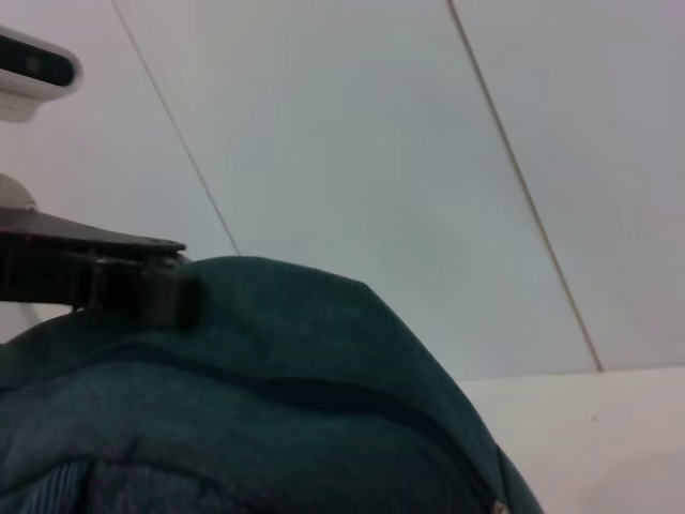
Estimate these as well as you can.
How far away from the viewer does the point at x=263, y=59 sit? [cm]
~59.2 cm
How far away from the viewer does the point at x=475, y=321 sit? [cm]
~55.4 cm
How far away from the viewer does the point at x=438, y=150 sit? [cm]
~50.9 cm
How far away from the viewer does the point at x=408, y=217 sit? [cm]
~55.5 cm
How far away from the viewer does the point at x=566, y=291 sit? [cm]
~48.7 cm
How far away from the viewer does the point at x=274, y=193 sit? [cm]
~65.4 cm
